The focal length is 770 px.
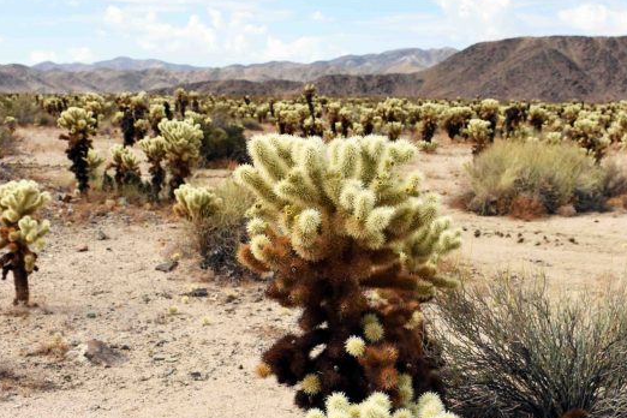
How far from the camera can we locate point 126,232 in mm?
11499

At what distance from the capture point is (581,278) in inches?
343

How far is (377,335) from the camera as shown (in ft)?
12.7

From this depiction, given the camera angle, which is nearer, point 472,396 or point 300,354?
point 300,354

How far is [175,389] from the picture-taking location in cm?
603

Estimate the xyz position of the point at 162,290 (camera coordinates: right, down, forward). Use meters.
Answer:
(-1.66, 0.90, 8.65)

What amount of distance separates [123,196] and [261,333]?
7033mm

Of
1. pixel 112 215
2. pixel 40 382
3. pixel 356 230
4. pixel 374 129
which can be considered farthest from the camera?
pixel 374 129

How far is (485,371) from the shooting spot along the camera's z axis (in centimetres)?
484

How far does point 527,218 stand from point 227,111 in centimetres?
2323

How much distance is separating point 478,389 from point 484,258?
5.19 m

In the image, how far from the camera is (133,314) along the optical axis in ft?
25.7

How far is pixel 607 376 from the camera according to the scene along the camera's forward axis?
455 centimetres

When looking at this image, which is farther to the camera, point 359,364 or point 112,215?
point 112,215

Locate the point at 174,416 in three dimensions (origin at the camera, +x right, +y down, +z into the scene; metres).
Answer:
(-0.98, 1.47, 5.54)

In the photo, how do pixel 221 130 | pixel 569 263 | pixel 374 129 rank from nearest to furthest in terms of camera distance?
pixel 569 263 → pixel 221 130 → pixel 374 129

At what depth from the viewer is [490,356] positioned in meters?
4.85

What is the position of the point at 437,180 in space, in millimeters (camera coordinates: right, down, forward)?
(2826, -640, 17244)

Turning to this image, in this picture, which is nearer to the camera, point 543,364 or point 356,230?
point 356,230

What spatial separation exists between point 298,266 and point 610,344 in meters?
2.09

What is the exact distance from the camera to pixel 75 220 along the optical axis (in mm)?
12055

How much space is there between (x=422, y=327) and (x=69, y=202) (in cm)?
978

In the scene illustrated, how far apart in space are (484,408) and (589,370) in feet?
2.20
